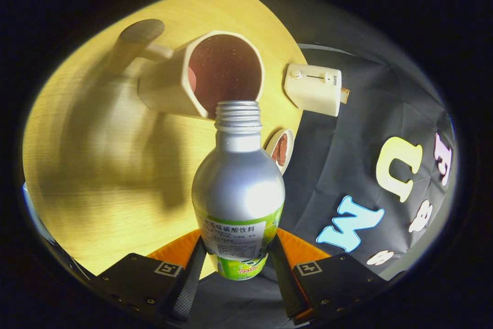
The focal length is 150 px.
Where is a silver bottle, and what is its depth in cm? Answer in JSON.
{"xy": [238, 183], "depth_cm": 8.0}
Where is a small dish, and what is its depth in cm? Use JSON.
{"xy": [270, 147], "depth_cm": 39.8}
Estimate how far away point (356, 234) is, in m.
0.514
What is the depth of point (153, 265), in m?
0.062
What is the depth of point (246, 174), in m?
0.081
